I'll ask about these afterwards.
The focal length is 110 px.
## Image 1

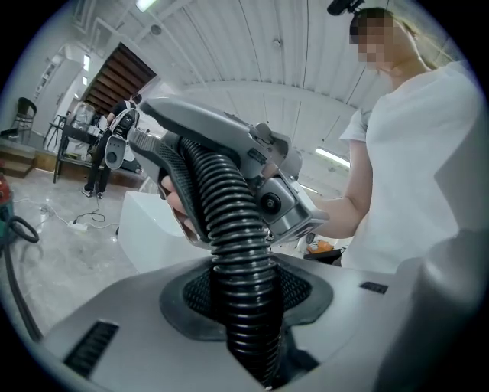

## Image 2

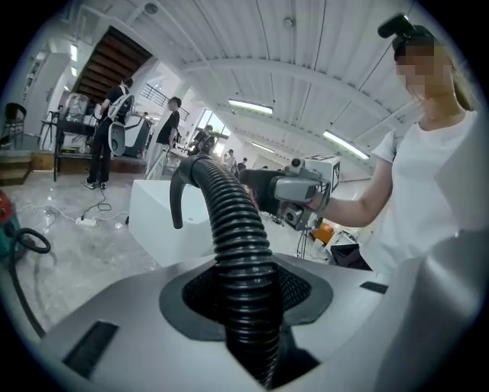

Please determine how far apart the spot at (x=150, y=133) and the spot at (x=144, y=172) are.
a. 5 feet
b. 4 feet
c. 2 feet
b
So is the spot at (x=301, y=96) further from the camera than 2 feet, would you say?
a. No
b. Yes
b
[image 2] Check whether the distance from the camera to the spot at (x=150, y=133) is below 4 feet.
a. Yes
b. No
b
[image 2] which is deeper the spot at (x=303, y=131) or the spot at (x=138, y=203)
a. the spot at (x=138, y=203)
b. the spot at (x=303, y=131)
b
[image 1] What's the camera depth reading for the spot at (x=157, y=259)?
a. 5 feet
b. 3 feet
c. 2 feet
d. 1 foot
c
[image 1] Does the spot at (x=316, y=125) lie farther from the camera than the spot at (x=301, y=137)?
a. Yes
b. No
b
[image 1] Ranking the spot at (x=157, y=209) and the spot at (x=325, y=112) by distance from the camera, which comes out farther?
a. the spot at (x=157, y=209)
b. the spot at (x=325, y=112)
b
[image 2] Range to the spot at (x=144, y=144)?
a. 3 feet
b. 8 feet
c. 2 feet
b
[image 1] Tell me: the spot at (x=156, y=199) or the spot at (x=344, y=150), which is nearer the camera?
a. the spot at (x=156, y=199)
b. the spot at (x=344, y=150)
a
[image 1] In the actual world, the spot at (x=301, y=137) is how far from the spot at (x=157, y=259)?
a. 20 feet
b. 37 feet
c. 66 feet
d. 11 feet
d
